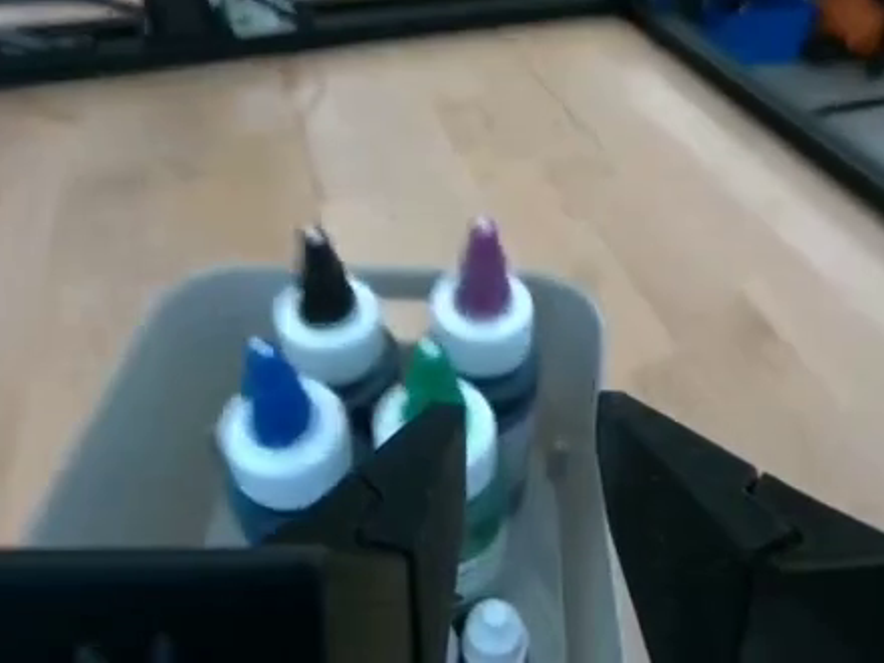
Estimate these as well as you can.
how far forward along the gripper's axis is the small bottle at (286, 424) relative to the finger tips
(A) 2.9 centimetres
(B) 6.2 centimetres
(A) 2.9 centimetres
Must the jaws be moved left so they line up with the small bottle at (286, 424)?
(A) No
(B) Yes
(B) Yes
Q: in the gripper frame, how should the end effector translate to align with the white cap at (495, 633)?
(A) left by 0.4 centimetres; up by 9.3 centimetres
(B) left by 0.4 centimetres; down by 9.3 centimetres
(B) left by 0.4 centimetres; down by 9.3 centimetres
